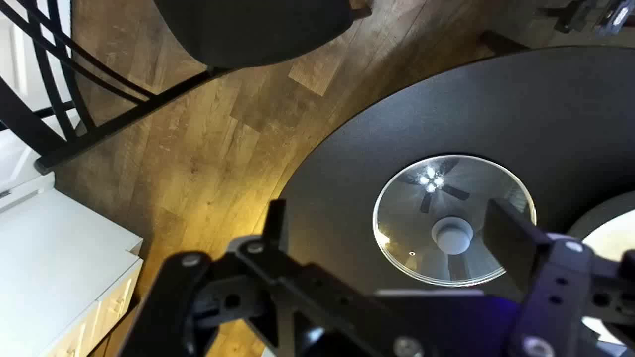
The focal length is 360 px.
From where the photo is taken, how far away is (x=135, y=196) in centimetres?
184.8

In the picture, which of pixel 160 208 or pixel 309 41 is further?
pixel 160 208

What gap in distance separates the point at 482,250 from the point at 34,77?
162.5 centimetres

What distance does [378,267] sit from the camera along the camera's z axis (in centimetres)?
72.1

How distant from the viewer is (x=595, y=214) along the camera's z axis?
55.1 centimetres

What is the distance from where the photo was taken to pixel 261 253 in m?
0.11

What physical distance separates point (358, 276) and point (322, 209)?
167 millimetres

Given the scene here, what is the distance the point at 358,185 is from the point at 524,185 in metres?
0.27

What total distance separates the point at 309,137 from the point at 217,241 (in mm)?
784

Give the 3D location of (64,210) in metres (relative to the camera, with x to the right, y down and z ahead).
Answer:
(-1.289, 0.155, 1.837)

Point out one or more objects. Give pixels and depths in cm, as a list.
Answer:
- bright reflections (430,180): 61.4 cm

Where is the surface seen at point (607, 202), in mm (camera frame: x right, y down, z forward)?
(434, 34, 550)

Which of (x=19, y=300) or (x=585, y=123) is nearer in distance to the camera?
(x=585, y=123)

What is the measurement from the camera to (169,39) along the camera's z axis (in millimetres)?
1439

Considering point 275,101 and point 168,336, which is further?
point 275,101

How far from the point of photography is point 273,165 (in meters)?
1.60

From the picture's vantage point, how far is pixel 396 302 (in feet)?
0.31

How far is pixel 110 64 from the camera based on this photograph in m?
1.54
